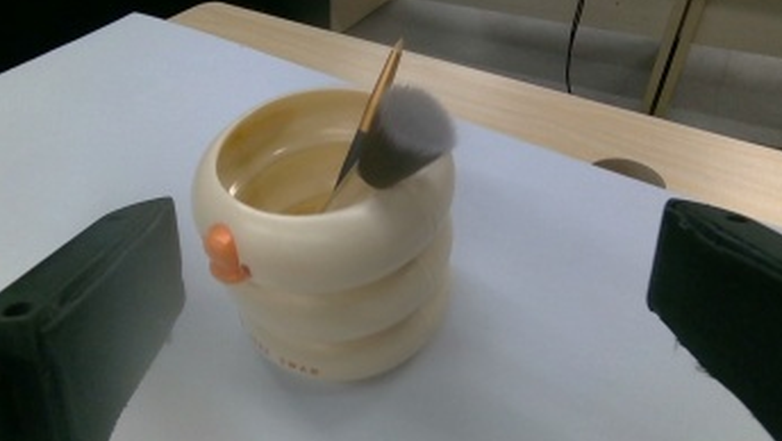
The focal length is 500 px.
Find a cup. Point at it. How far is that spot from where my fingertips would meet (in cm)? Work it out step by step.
Where the fingertips would meet: pixel (408, 211), depth: about 11.2 cm
Cup: pixel (335, 276), depth: about 16.5 cm
Forward = object depth - fingertip depth = 16.5 - 11.2 = 5.3 cm
Right of the fingertips: about -2.0 cm
Down from the fingertips: about 2.5 cm
Distance = sqrt(forward^2 + right^2 + down^2) = sqrt(5.3^2 + (-2.0)^2 + 2.5^2) = 6.2 cm
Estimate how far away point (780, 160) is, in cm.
32.7
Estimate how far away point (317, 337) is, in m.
0.19
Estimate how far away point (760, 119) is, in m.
1.28
